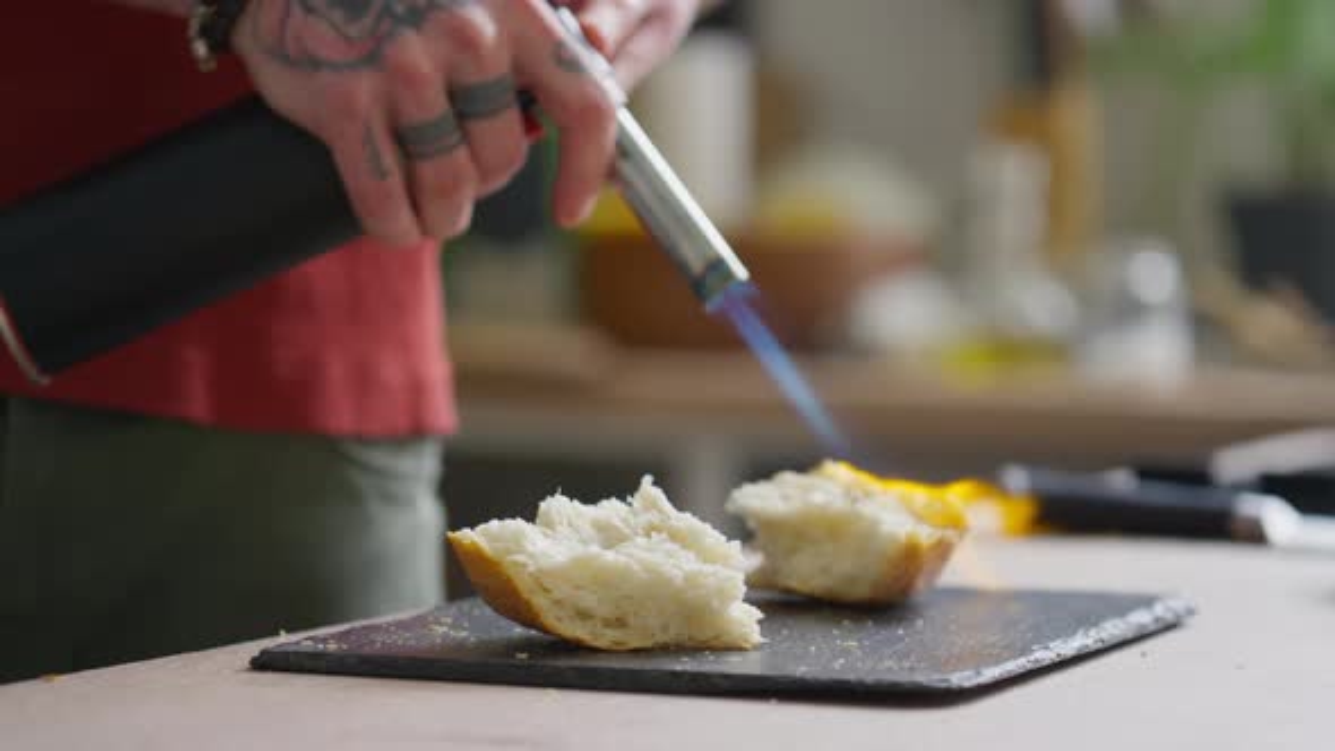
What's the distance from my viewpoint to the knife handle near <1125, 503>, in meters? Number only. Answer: 1.399
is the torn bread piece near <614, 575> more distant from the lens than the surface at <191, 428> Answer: no
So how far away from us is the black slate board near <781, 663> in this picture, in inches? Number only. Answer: 37.3
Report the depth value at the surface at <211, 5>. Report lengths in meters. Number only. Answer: 1.114
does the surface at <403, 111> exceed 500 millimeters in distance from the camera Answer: yes
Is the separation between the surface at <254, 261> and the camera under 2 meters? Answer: yes
